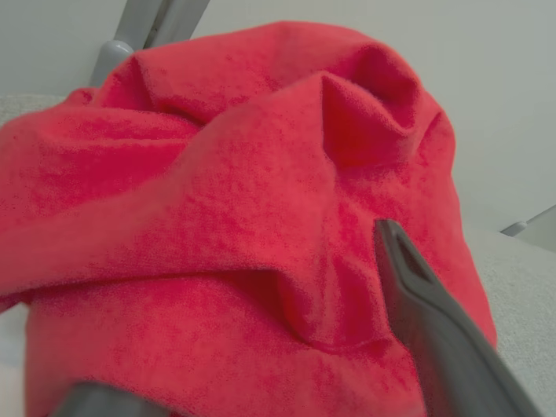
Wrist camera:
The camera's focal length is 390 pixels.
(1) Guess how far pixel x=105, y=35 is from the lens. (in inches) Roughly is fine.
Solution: I'd estimate 19 in.
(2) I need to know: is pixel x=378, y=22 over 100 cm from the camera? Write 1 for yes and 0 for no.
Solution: 0
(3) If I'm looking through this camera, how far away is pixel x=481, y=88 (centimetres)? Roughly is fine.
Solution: Roughly 62 cm from the viewpoint.
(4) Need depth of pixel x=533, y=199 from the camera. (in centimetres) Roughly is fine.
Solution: The depth is 86 cm.
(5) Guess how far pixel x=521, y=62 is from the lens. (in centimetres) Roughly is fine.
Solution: Estimated at 58 cm.
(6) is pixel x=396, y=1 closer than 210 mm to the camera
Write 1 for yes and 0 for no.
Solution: 0
